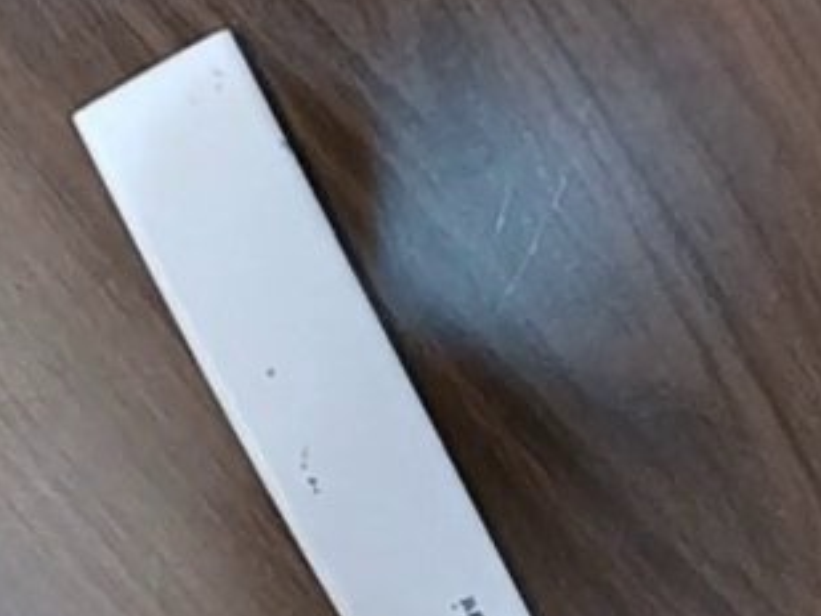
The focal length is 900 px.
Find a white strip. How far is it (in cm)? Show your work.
Position in the image: (213, 192)
Edge pixels: (268, 488), (422, 410)
Apparent size = √((422 − 268)² + (488 − 410)²) = 173 px
Actual size ≈ 2.8 cm
Depth = focal length × actual size / apparent size = 900 × 2.8 / 173 = 14.6 cm
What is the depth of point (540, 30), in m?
0.136
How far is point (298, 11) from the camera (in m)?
0.134
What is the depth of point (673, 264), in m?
0.144
